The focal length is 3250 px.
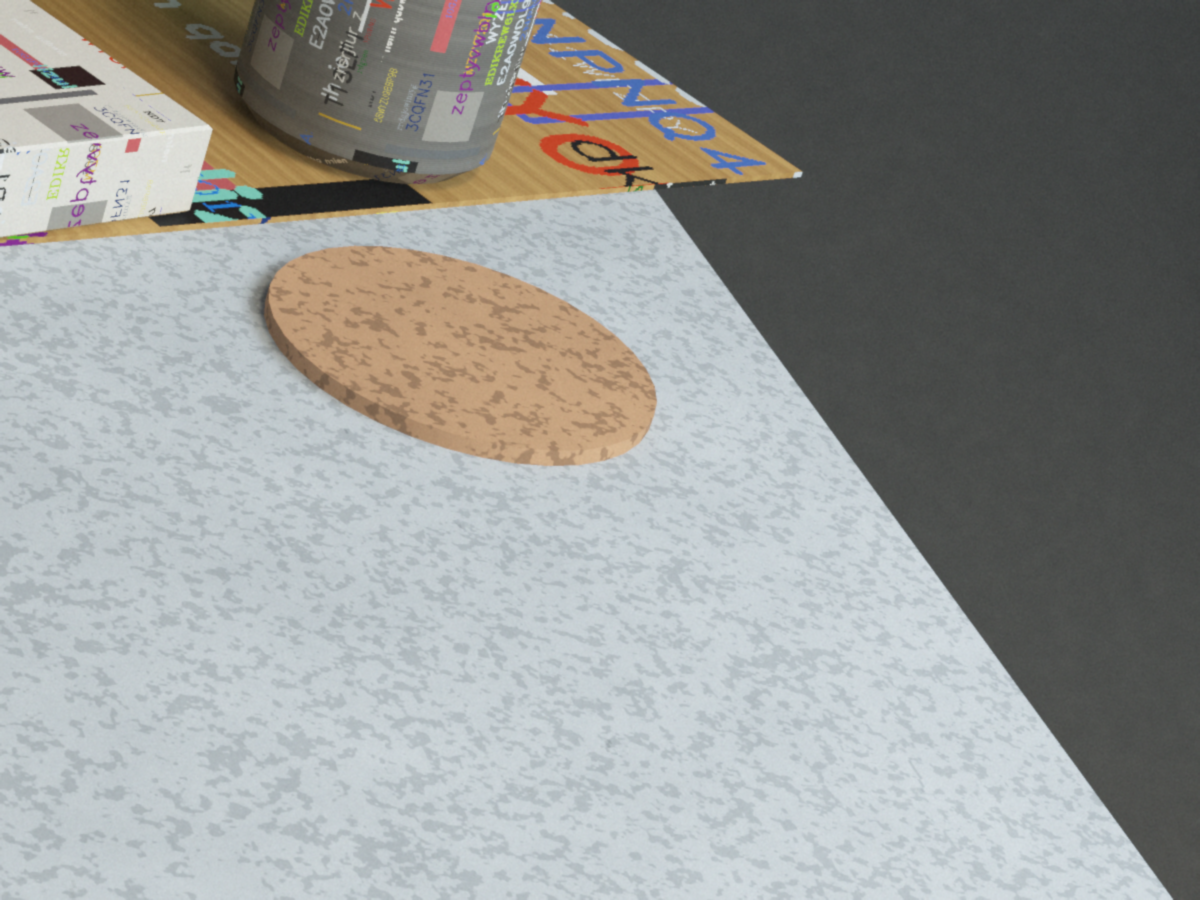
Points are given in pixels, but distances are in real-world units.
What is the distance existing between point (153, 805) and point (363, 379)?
17.9 centimetres

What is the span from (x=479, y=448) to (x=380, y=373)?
0.101 feet

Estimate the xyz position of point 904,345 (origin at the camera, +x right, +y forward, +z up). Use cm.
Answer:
(31.2, 332.5, 10.7)

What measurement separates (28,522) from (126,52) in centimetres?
24.9

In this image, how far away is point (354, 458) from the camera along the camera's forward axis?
2.279 feet

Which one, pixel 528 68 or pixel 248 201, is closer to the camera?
pixel 248 201

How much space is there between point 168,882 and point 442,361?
0.222 metres

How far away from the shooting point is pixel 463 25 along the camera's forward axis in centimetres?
80.5

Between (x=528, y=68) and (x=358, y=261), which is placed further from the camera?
(x=528, y=68)

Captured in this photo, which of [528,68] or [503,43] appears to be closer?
[503,43]

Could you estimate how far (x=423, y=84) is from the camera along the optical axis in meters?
0.810

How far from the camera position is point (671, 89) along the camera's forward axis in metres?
0.956

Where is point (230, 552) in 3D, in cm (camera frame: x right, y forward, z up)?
(-7.3, 64.4, -2.0)

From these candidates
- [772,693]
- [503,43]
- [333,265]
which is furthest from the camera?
[503,43]

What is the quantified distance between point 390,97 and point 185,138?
0.070m

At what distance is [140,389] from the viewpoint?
0.692m

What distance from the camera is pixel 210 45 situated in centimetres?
87.1

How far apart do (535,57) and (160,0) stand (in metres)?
0.115

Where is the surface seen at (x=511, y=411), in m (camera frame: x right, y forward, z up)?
(-0.020, 0.729, 0.009)

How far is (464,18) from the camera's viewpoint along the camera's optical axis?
2.637 ft

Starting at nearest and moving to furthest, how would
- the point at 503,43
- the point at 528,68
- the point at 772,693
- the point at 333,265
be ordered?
the point at 772,693 → the point at 333,265 → the point at 503,43 → the point at 528,68

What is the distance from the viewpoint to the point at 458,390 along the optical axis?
730 millimetres

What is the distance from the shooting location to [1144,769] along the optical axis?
2691 millimetres
